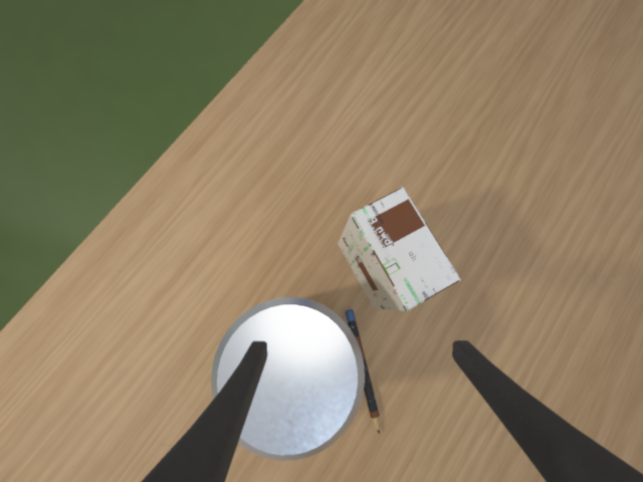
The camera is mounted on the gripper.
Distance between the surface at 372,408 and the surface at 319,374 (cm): 12
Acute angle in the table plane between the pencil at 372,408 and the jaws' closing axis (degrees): 77
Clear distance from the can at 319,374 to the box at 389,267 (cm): 3
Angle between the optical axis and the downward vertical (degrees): 12
